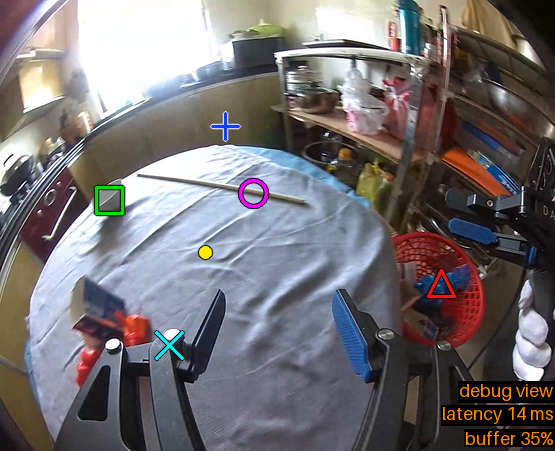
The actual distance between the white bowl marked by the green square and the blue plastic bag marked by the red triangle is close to 76.3 centimetres.
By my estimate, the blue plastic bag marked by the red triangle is 32.4 centimetres from the camera.
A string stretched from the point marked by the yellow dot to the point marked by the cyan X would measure 27.2 centimetres.
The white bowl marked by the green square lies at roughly 40.1 centimetres from the camera.
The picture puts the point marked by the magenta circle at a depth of 41.5 centimetres.
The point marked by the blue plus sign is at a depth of 133.3 centimetres.
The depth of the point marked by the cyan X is 6.7 centimetres.
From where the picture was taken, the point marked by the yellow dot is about 32.8 centimetres away.
